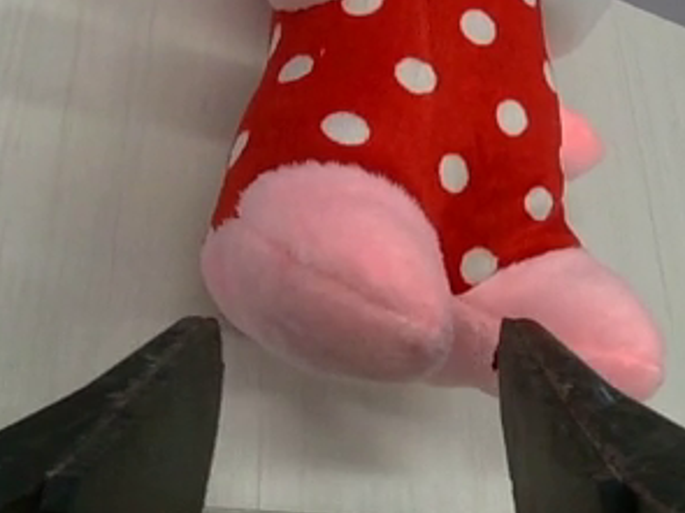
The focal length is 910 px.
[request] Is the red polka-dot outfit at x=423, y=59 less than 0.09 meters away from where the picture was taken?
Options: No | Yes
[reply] No
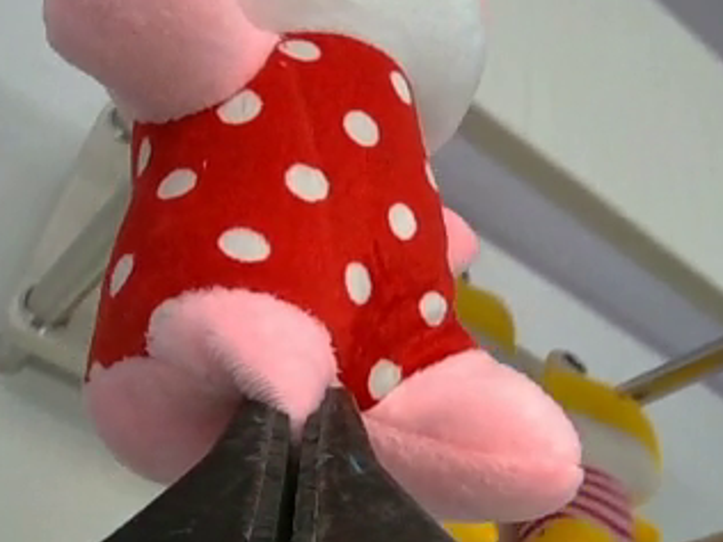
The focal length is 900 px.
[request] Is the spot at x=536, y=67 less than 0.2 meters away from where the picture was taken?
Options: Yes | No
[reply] No
